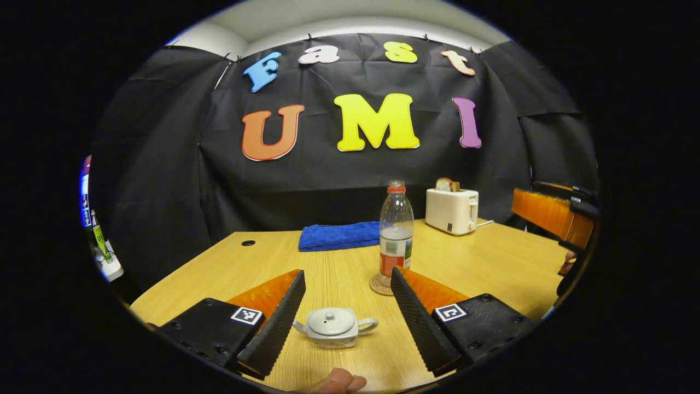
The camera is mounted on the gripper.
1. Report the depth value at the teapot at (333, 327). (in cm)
12.8 cm
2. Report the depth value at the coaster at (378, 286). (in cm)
29.4 cm
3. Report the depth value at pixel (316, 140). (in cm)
66.4 cm
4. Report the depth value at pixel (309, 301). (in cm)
25.7 cm
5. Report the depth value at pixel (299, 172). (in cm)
66.3 cm
